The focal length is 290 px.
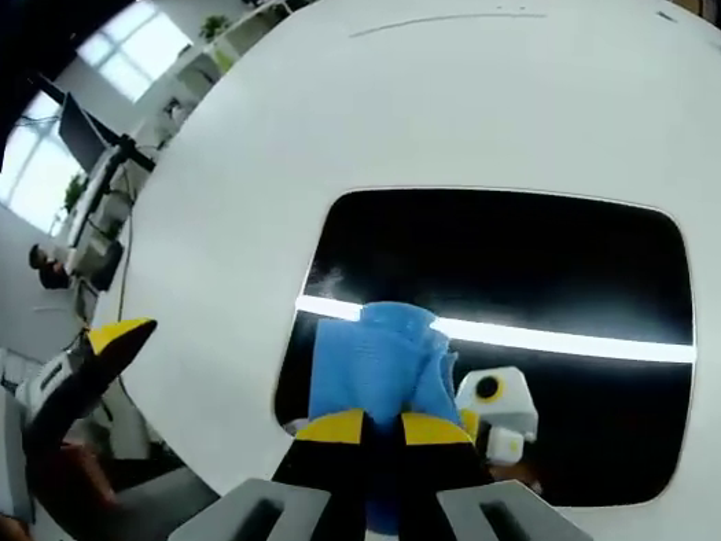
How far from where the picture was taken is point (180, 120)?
3.462 metres

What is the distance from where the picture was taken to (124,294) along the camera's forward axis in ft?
1.101

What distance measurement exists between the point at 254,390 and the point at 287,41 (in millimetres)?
692

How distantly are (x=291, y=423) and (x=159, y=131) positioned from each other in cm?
519.4

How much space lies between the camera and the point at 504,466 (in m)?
0.096

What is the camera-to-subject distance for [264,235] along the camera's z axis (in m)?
0.224

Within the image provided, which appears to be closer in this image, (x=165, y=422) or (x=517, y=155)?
(x=517, y=155)

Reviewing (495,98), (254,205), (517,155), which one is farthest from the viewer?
(254,205)

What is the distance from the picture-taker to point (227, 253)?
23.7 cm

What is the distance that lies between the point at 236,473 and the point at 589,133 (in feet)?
1.133

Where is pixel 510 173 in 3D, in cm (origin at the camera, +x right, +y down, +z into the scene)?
(9.2, -6.1, 15.6)

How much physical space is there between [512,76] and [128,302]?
53.1 centimetres

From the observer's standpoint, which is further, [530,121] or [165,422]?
[165,422]

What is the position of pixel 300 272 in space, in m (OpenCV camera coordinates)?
(-0.041, 0.001, 0.192)

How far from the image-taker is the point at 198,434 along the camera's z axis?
0.585ft

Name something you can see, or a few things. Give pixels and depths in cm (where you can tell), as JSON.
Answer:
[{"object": "dark rectangular mirror", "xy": [518, 264]}, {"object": "glossy round white table", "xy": [462, 111], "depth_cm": 19.2}]

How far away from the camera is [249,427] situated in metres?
0.162

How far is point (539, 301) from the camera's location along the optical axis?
4.69 inches
